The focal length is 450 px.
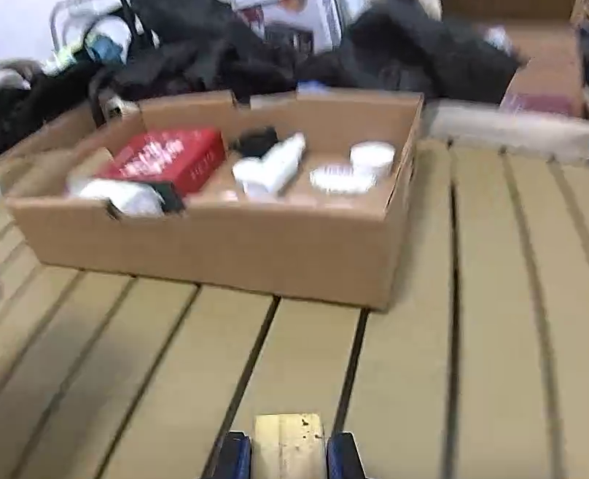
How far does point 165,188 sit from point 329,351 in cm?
20.8

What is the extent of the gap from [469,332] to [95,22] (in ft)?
3.147

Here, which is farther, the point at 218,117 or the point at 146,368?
the point at 218,117

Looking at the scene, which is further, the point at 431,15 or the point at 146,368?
the point at 431,15

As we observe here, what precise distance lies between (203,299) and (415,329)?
14.3cm

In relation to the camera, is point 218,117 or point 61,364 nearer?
point 61,364

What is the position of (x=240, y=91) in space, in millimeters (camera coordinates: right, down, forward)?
(-79, -224, 645)

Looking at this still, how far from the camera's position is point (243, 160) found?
1.496 ft

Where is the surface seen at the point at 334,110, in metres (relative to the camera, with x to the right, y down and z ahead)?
(0.039, -0.127, 0.424)

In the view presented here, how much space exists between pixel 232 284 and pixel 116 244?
9.1 cm

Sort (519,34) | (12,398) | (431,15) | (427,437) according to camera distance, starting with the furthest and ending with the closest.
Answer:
1. (519,34)
2. (431,15)
3. (12,398)
4. (427,437)

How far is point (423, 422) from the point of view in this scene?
210 mm

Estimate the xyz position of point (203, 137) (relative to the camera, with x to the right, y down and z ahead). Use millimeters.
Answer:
(-90, -106, 443)

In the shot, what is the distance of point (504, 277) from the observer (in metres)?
0.292

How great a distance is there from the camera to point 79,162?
1.359 feet

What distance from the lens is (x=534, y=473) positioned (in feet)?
0.578

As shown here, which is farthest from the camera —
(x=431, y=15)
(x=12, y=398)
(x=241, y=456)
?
(x=431, y=15)

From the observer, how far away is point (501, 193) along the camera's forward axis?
1.252 ft

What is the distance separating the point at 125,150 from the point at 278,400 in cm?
33.7

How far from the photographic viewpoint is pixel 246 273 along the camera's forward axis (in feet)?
0.955

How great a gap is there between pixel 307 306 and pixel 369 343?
51 mm

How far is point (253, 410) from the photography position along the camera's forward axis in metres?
0.227

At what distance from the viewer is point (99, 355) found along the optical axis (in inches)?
10.70
